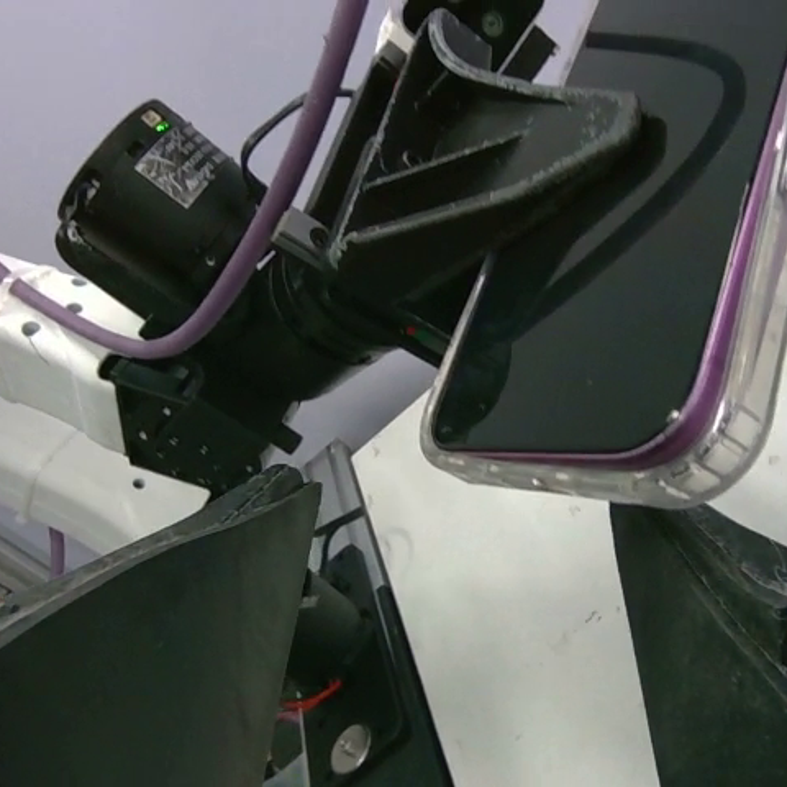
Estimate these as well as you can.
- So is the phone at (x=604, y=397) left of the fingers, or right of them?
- Right
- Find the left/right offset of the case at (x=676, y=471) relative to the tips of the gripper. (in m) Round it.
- 0.03 meters right
